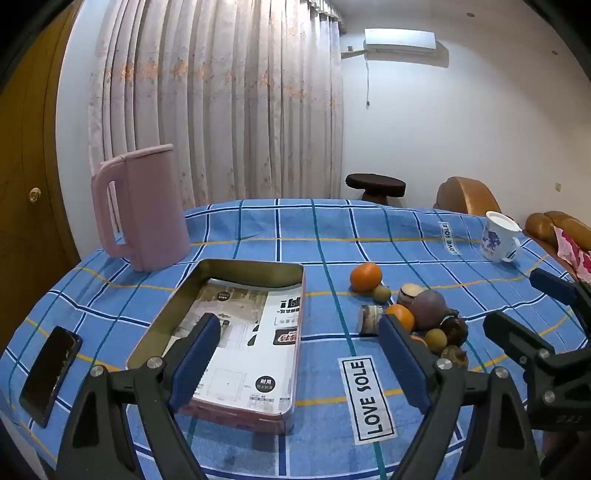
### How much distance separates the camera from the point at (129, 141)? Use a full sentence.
From where the picture was taken, the point at (129, 141) is about 2 feet away.

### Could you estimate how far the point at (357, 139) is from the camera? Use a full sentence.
The distance from the camera to the point at (357, 139) is 8 feet.

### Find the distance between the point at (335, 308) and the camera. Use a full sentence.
The camera is separated from the point at (335, 308) by 1 foot.

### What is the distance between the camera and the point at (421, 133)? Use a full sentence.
In this image, the depth of the point at (421, 133) is roughly 7 feet.

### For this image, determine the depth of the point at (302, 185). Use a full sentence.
The estimated depth of the point at (302, 185) from the camera is 7 feet.

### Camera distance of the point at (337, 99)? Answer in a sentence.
The distance between the camera and the point at (337, 99) comes out to 7 feet.

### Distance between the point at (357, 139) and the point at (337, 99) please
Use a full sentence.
In the real scene, the point at (357, 139) and the point at (337, 99) are separated by 2 feet, point to point.

